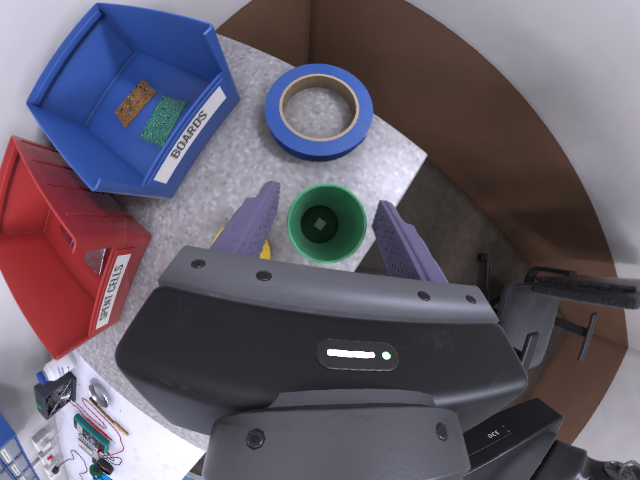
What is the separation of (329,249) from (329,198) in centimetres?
4.5

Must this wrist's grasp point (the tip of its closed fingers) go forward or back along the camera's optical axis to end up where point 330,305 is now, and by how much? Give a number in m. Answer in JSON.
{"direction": "back", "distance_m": 0.120}

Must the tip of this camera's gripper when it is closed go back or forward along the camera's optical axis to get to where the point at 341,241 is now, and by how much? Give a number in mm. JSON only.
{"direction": "forward", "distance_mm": 34}

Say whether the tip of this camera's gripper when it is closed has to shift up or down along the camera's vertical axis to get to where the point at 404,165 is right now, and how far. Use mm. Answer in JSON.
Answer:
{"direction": "up", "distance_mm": 58}

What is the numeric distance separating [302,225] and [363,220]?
93mm

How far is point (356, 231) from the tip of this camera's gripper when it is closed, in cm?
3.1

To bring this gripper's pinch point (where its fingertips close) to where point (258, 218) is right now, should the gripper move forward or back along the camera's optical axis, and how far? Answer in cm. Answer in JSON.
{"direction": "back", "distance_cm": 6.2}

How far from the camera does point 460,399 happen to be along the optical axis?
0.137ft

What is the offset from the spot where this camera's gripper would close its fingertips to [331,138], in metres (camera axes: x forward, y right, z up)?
(0.044, 0.005, 0.073)

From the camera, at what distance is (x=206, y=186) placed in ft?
0.81

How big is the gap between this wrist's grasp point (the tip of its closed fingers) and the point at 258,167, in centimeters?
10.9

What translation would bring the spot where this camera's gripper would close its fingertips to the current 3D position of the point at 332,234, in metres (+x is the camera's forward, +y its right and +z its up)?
(0.072, 0.007, -0.021)

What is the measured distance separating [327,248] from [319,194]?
0.05 m

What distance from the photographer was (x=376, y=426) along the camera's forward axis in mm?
30

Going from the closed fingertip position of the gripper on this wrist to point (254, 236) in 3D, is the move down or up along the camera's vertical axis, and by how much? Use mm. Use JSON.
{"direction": "down", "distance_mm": 25}

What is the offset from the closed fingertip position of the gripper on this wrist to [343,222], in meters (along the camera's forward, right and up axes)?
(0.051, 0.017, -0.010)

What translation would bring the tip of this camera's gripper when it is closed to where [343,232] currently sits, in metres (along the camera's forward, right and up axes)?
(0.046, 0.016, -0.019)

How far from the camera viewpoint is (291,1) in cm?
46.9

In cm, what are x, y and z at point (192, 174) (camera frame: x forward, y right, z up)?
(24.4, -14.3, 7.3)

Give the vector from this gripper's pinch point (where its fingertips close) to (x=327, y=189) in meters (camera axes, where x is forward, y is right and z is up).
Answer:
(-0.003, 0.000, 0.011)
